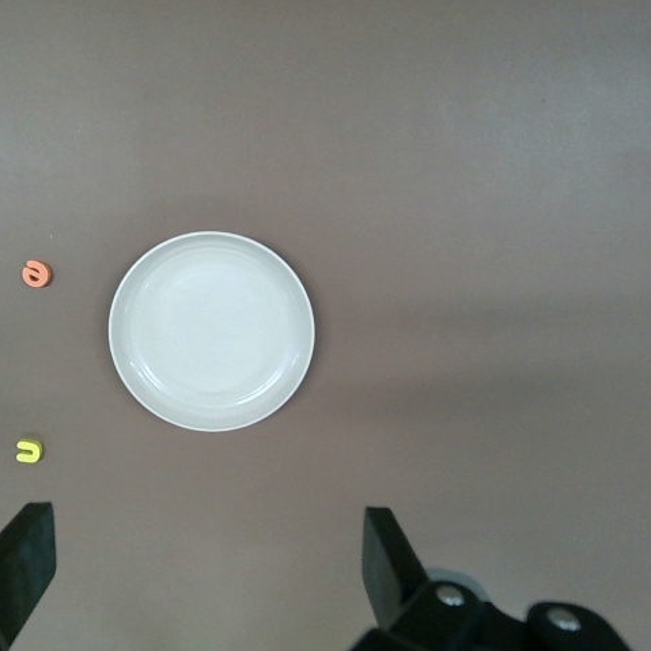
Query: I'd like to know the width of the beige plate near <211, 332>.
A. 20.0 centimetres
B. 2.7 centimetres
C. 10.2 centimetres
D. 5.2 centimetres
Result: A. 20.0 centimetres
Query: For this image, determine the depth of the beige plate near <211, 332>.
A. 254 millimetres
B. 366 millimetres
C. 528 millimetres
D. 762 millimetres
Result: C. 528 millimetres
